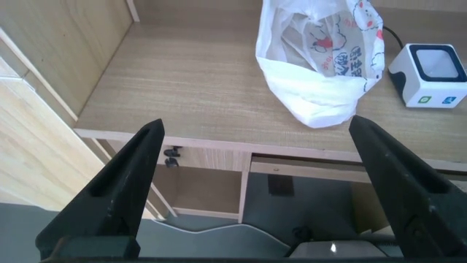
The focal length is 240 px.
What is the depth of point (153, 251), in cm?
96.0
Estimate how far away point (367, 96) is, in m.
0.475
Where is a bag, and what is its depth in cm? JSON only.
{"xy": [319, 43], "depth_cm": 55.3}
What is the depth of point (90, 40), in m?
0.446
